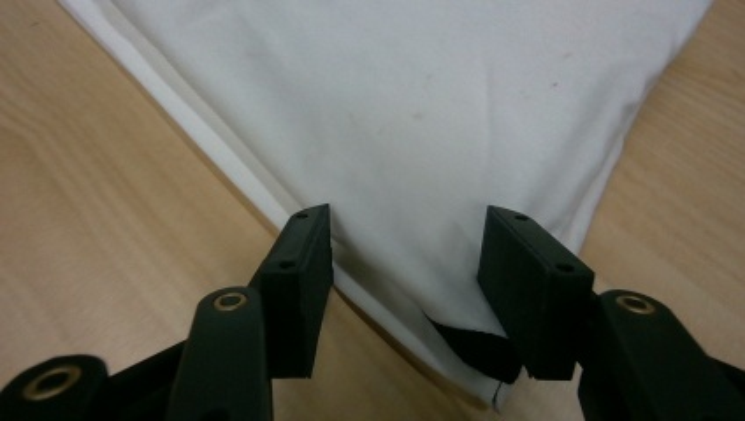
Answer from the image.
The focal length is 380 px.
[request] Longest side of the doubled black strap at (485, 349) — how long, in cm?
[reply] 2.2 centimeters
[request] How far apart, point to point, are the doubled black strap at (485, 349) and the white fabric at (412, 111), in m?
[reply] 0.078 meters
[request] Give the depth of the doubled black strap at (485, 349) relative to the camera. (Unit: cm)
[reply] 8.9 centimeters
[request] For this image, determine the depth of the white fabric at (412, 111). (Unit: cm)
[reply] 12.8 centimeters
